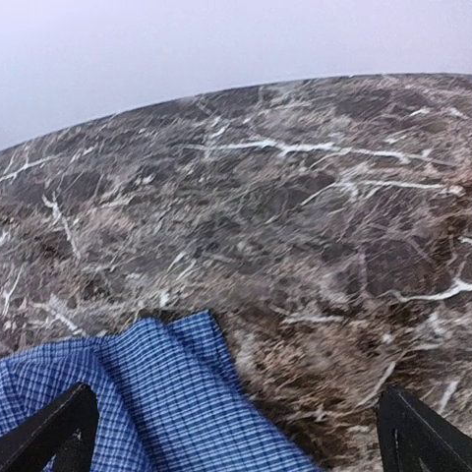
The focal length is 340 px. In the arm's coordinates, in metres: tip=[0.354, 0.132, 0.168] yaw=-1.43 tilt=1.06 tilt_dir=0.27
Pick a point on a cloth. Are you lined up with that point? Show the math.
Cloth: at (175, 410)
Where the gripper would land, going straight down: (288, 424)
Error right in the picture ~ -0.082 m
Error up in the picture ~ 0.011 m
Picture right, in the arm's axes = (cos(yaw), sin(yaw)) = (cos(-1.43), sin(-1.43)) = (0.140, -0.990)
Picture up, in the arm's axes = (-sin(yaw), cos(yaw)) = (0.990, 0.140)
Move = error right * picture right + error up * picture up = -0.082 * (0.140, -0.990) + 0.011 * (0.990, 0.140) = (-0.001, 0.083) m
Target = tip + move = (0.354, 0.132) + (-0.001, 0.083) = (0.353, 0.215) m
Length of the move = sqrt((-0.001)**2 + 0.083**2) = 0.083 m
Lined up (within 0.02 m)? 0.083 >= 0.02, so no
